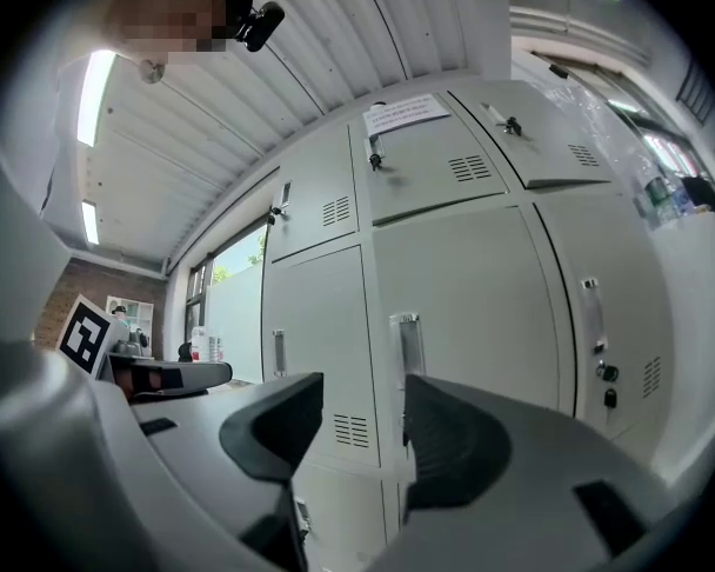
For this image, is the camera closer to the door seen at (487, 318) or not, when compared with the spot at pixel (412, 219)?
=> yes
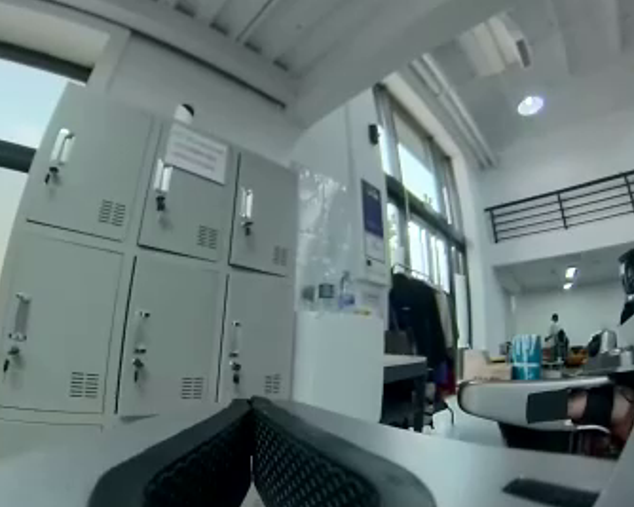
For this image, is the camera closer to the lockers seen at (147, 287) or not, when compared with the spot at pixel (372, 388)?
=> yes
